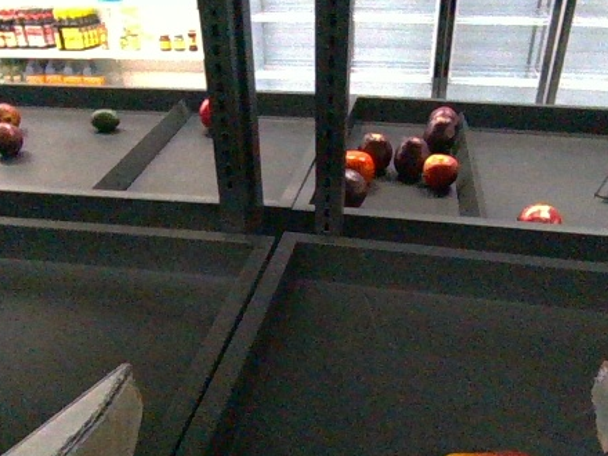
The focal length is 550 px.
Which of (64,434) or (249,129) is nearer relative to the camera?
(64,434)

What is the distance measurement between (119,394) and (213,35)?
73.3 centimetres

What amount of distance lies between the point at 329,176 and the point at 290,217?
0.129m

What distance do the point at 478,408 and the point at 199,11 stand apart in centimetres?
61.7

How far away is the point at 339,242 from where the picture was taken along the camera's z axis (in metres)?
0.854

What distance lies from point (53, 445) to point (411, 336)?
0.707 m

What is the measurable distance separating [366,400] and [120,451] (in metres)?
0.589

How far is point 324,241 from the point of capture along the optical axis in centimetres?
85.4

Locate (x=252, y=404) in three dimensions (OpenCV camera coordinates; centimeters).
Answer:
(-6.1, 20.8, 63.9)

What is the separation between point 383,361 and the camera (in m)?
0.702

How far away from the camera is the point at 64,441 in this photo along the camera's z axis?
0.245 ft

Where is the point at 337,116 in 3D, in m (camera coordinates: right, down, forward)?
(0.048, -0.158, 0.791)

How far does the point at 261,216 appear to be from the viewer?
91.6 centimetres

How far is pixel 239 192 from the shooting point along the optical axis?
2.844 ft

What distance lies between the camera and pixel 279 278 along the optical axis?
77.8 cm

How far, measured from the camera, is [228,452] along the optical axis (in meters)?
0.572

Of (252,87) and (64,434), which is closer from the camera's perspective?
(64,434)

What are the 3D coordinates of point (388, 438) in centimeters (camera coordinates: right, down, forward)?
(9.3, 23.1, 58.9)

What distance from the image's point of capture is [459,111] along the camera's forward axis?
1.475 metres

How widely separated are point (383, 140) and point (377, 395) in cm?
72.1
